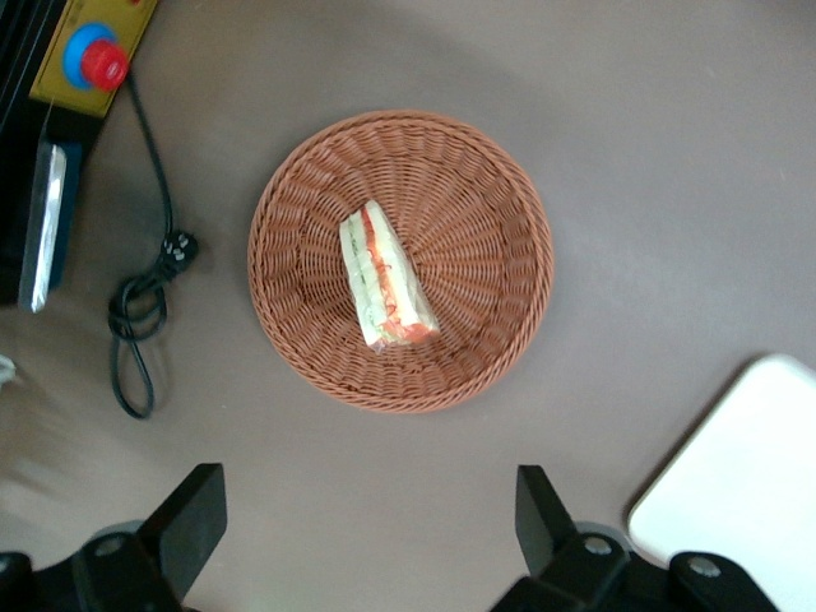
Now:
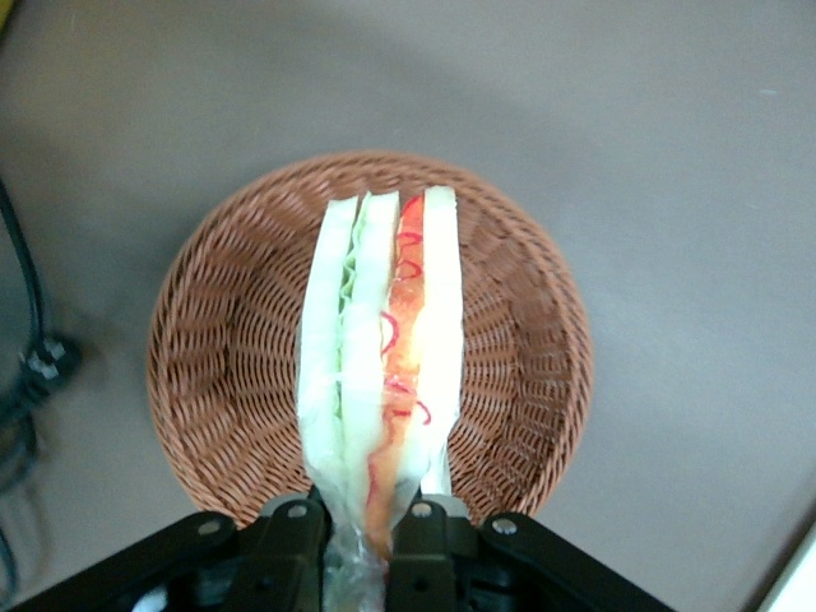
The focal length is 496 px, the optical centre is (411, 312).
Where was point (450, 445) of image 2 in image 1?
[451, 325]
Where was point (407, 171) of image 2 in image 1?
[430, 125]
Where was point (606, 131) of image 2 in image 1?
[582, 99]
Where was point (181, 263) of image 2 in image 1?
[274, 183]
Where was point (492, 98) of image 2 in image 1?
[498, 71]
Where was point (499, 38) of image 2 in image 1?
[506, 25]
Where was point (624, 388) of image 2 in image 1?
[583, 294]
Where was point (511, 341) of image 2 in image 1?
[500, 252]
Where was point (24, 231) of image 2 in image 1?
[161, 157]
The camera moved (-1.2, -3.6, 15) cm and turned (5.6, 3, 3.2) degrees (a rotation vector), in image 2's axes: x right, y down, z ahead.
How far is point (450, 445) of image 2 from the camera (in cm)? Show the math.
Same point in image 1: (451, 325)
Lens distortion: small
With the camera's turn undone = (451, 325) rotated by (-5.6, -3, -3.2) degrees = (427, 372)
Shift in y = 372 - 445 = -73 px
Pixels from centre = 372 - 312 = 60 px
Depth = (focal length * move down - pixels from centre * move ahead) / shift = (496 * (-3.6) - 60 * 15) / (-73) = (-1785.6 - 900) / (-73) = -2685.6 / (-73) = 36.8 cm
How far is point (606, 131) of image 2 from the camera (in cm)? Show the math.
Same point in image 1: (582, 99)
Lens distortion: small
With the camera's turn undone = (582, 99) rotated by (-5.6, -3, -3.2) degrees = (538, 149)
Shift in x = 538 - 606 = -68 px
Pixels from centre = 538 - 411 = 127 px
Depth = (focal length * move right - pixels from centre * move ahead) / shift = (496 * (-1.2) - 127 * 15) / (-68) = (-595.2 - 1905) / (-68) = -2500.2 / (-68) = 36.8 cm
